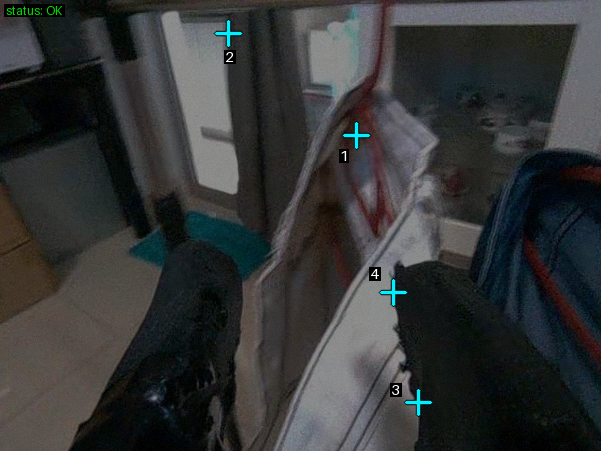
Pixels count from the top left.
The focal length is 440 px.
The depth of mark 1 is 243 mm.
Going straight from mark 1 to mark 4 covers 153 mm.
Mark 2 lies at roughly 1163 mm from the camera.
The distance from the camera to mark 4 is 105 mm.
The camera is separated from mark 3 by 90 mm.
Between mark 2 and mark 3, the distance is 1226 mm.
